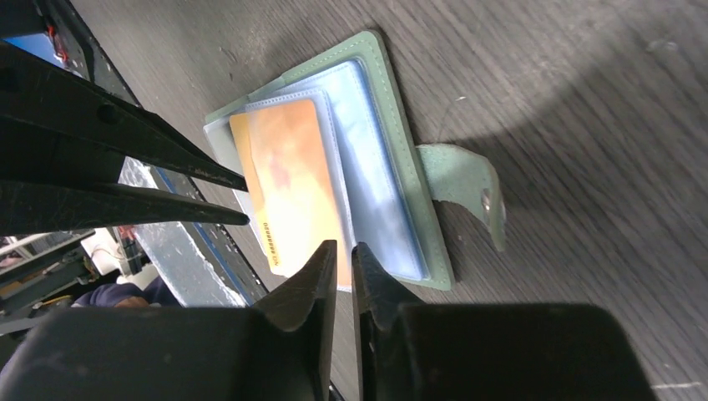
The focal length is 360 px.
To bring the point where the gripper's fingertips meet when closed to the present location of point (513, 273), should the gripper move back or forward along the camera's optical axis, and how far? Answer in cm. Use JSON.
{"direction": "back", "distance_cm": 2.2}

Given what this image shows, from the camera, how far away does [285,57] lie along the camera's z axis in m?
0.160

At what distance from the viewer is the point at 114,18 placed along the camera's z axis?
0.289 meters

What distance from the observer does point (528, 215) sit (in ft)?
0.369

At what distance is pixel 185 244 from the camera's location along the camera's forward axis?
1.543 ft

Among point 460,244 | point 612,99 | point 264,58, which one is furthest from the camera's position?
point 264,58

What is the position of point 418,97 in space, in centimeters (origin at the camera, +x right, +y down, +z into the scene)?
(2.3, -3.6, 12.1)

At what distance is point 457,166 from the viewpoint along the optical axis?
12.1 cm

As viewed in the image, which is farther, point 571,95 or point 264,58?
point 264,58

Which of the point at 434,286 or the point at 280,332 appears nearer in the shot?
the point at 280,332

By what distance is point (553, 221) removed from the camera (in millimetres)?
108

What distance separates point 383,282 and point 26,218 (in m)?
0.132

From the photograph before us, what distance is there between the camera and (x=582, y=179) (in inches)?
3.80

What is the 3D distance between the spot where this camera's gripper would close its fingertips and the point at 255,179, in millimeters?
64

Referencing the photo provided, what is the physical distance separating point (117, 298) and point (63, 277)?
15.1 cm

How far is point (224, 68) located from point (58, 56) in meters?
0.379

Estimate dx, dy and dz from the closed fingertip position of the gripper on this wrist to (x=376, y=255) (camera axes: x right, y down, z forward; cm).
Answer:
(1.5, 0.5, 1.5)

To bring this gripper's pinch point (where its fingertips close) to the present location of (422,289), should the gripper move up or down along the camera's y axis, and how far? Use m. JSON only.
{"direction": "down", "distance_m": 0.021}

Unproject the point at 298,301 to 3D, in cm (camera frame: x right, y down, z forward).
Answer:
(-1.2, 2.2, 8.4)

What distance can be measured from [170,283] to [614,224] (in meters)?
0.805

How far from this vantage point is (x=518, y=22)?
9.0 centimetres

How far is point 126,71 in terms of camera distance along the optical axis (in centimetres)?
32.8

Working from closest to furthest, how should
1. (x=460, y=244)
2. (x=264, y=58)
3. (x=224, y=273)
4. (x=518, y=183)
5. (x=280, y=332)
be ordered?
(x=280, y=332), (x=518, y=183), (x=460, y=244), (x=264, y=58), (x=224, y=273)

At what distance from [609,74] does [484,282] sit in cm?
8.3

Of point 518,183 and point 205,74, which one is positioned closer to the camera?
point 518,183

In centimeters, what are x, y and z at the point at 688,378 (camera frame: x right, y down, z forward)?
(9.6, 4.9, 10.1)

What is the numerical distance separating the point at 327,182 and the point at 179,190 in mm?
285
